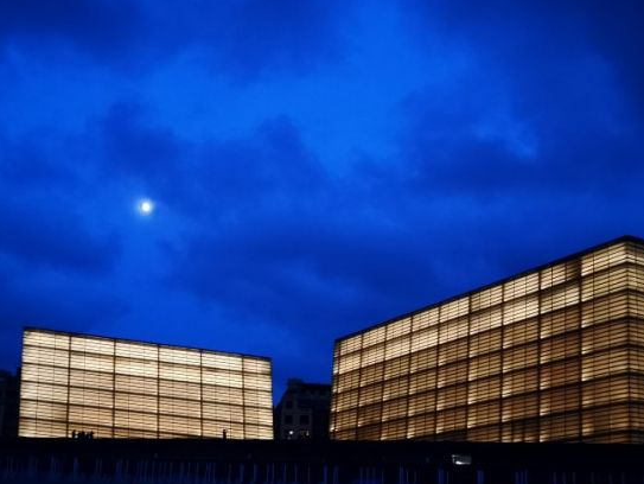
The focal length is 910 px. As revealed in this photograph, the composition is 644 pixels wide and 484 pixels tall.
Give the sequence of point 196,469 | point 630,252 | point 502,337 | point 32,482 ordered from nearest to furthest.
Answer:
point 32,482
point 196,469
point 630,252
point 502,337

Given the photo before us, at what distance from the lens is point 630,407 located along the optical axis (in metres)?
63.7

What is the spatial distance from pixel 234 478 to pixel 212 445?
3521 millimetres

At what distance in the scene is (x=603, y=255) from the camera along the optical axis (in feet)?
227

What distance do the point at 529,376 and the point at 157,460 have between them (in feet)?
104

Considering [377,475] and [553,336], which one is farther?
[553,336]

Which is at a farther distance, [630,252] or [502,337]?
[502,337]

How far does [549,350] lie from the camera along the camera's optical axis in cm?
7314

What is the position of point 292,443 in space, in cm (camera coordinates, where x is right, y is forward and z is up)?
(-187, 5749, -1266)

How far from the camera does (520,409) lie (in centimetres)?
7496

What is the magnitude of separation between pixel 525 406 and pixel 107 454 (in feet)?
110

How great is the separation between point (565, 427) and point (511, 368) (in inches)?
342

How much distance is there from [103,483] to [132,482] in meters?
3.65

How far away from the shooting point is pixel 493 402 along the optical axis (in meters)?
78.3

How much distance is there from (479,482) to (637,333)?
2242 centimetres

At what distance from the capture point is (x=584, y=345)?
69.5m

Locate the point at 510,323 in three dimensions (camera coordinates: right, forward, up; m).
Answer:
(16.22, 78.42, -6.99)

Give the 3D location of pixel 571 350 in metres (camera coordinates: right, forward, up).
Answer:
(19.30, 70.70, -8.41)

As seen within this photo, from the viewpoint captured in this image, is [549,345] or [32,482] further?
[549,345]

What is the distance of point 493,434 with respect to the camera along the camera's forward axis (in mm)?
77237

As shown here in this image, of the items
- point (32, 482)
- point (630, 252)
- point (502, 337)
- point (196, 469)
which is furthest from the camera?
point (502, 337)

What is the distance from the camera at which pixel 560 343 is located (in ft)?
236

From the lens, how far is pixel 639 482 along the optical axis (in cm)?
5696
